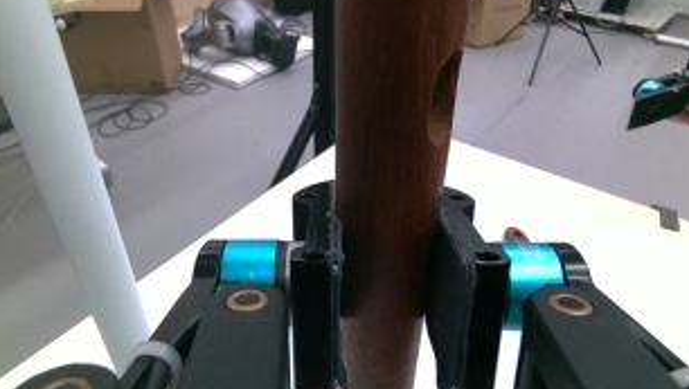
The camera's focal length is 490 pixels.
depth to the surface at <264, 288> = 7.3 cm
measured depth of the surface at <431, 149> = 8.4 cm
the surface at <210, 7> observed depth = 253.8 cm
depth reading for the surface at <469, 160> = 73.4 cm
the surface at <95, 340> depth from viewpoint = 45.4 cm
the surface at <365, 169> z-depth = 8.5 cm
